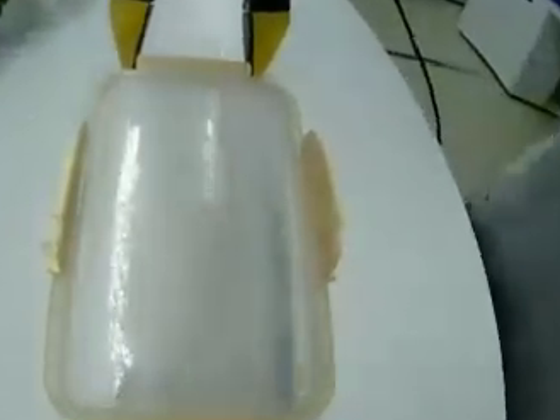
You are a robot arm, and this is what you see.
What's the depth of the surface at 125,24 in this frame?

Depth: 0.153 metres.

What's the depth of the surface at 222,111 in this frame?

Depth: 0.192 metres.

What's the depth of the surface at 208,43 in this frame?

Depth: 0.408 metres.

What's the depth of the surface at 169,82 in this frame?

Depth: 0.184 metres.

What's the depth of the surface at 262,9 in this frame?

Depth: 0.169 metres.

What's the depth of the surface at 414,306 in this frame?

Depth: 0.255 metres.

